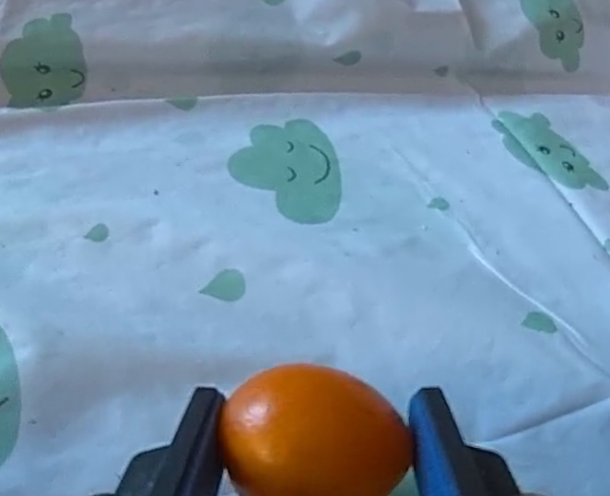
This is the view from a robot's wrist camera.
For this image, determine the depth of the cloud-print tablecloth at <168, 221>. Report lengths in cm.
It's 19.1 cm away.
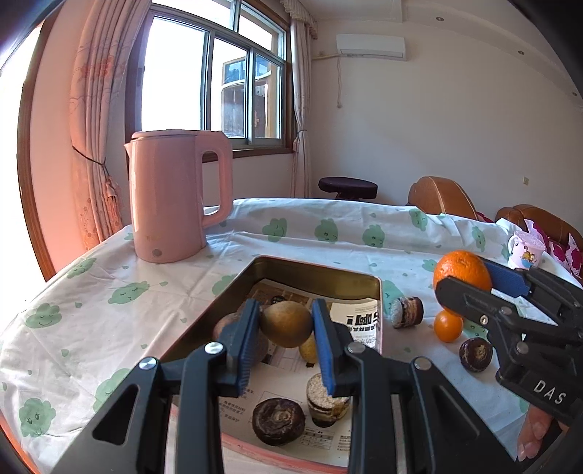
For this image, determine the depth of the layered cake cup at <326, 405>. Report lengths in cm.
It's 11.7 cm away.
